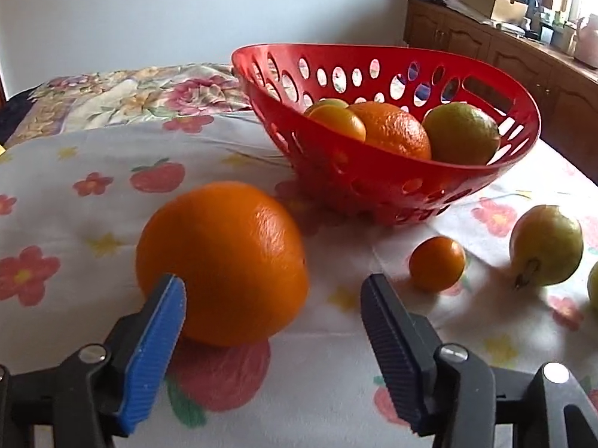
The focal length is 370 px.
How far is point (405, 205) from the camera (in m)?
0.218
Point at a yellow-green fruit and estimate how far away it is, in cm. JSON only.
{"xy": [545, 239], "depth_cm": 19.0}
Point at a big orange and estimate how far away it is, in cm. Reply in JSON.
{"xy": [229, 239], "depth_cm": 14.9}
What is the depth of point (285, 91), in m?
0.326
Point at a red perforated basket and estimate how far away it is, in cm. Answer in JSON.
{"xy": [355, 177], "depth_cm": 20.4}
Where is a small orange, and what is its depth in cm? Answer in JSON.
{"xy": [438, 261], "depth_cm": 20.2}
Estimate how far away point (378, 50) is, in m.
0.357
